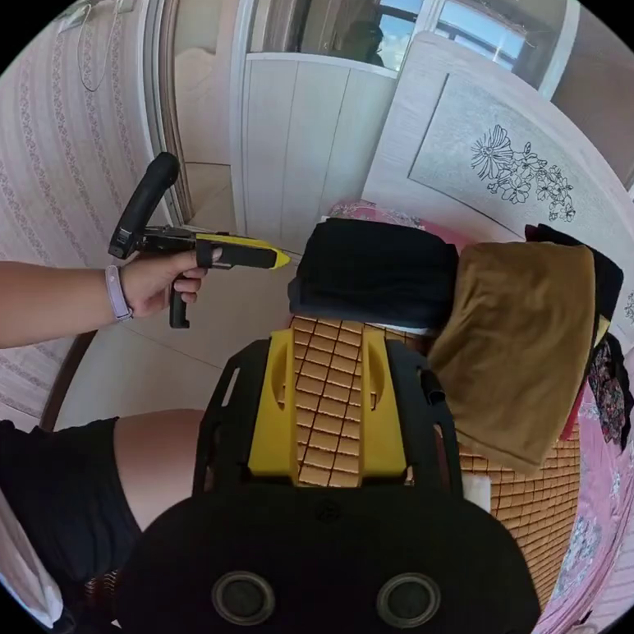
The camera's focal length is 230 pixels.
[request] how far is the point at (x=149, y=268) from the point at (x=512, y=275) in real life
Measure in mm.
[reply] Approximately 485 mm.
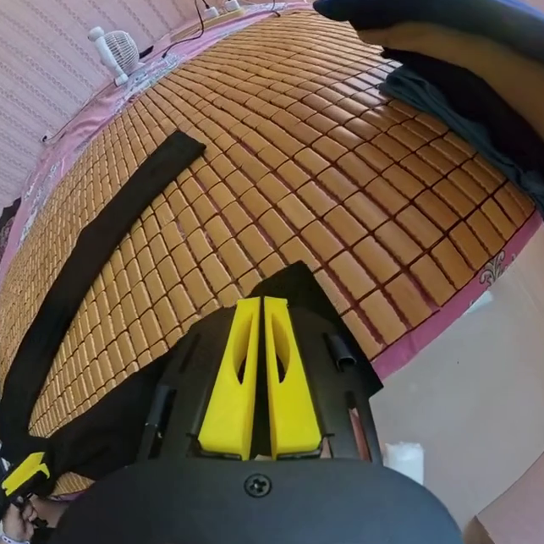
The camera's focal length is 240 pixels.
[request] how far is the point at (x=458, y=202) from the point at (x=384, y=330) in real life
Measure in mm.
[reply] Approximately 132 mm.
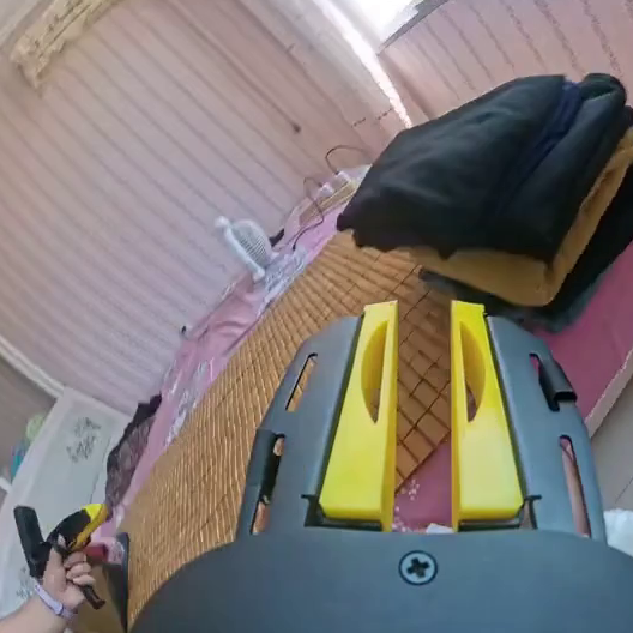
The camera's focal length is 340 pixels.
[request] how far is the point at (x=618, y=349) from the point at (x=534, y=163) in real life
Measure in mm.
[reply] Approximately 326 mm.
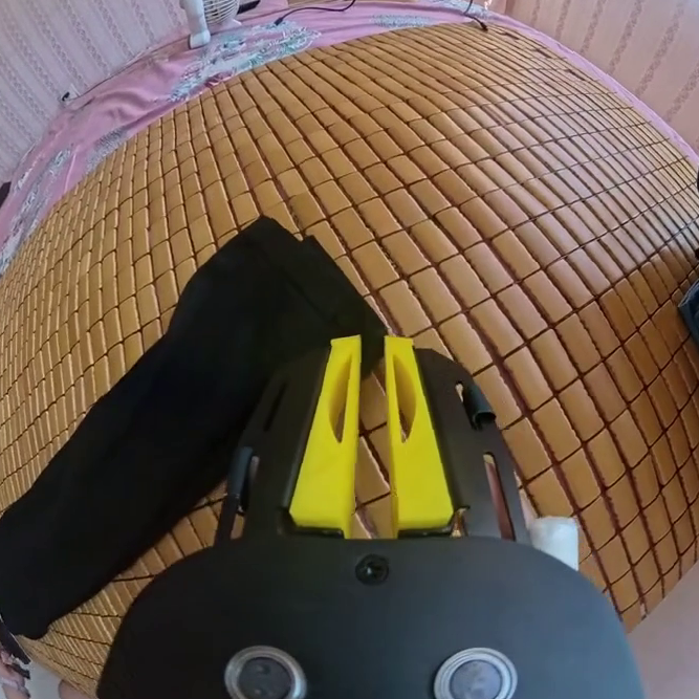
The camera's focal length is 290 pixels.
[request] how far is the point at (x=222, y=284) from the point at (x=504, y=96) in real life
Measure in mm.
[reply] Approximately 377 mm.
